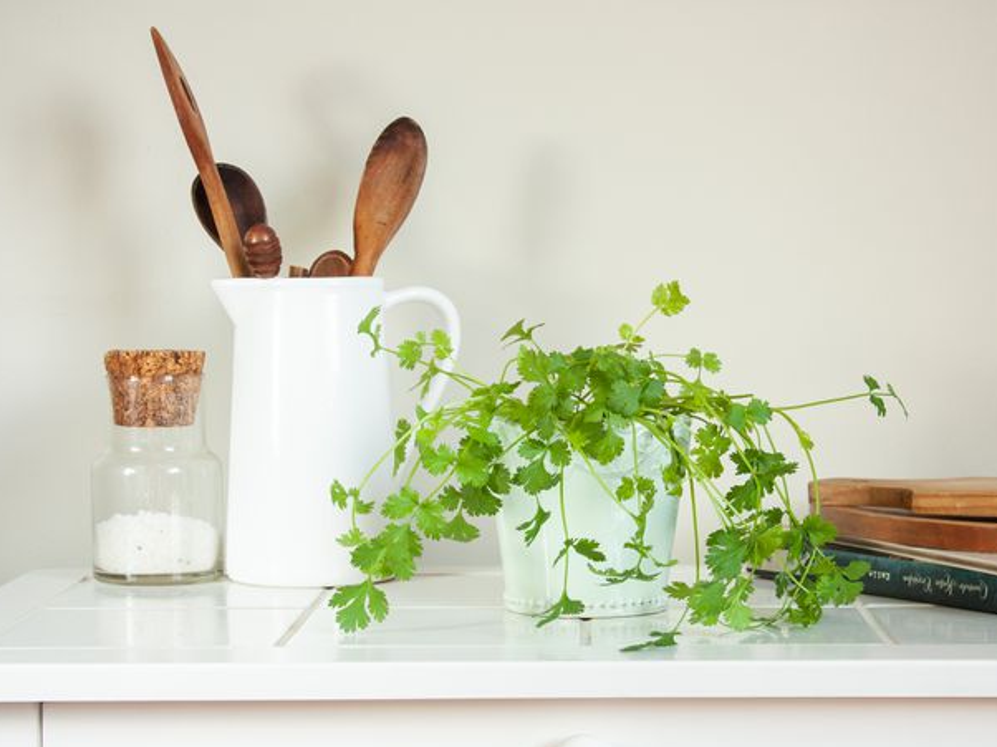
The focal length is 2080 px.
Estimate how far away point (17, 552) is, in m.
1.588
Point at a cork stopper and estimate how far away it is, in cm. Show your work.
Position in the image: (154, 386)
Edges: (110, 388), (201, 385)
Apparent size = sqrt((201 - 110)^2 + (388 - 385)^2) = 91 px
Physical size ≈ 6.2 cm
Distance from the camera = focal length * physical size / apparent size = 2080 * 6.2 / 91 = 141.7 cm
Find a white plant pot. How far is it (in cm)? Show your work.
Position in the image: (588, 524)
Edges: (504, 600), (686, 438)
Apparent size = sqrt((686 - 504)^2 + (600 - 438)^2) = 244 px
Physical size ≈ 15.4 cm
Distance from the camera = focal length * physical size / apparent size = 2080 * 15.4 / 244 = 131.3 cm
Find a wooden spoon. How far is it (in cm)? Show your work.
Position in the image: (202, 156)
Edges: (153, 27), (242, 275)
Apparent size = sqrt((242 - 153)^2 + (275 - 27)^2) = 263 px
Physical size ≈ 17.8 cm
Distance from the camera = focal length * physical size / apparent size = 2080 * 17.8 / 263 = 140.8 cm
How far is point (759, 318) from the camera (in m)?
1.607
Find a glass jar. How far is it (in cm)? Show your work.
Position in the image: (156, 474)
Edges: (154, 351), (158, 582)
Apparent size = sqrt((158 - 154)^2 + (582 - 351)^2) = 231 px
Physical size ≈ 15.7 cm
Distance from the camera = focal length * physical size / apparent size = 2080 * 15.7 / 231 = 141.4 cm
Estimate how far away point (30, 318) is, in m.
1.579
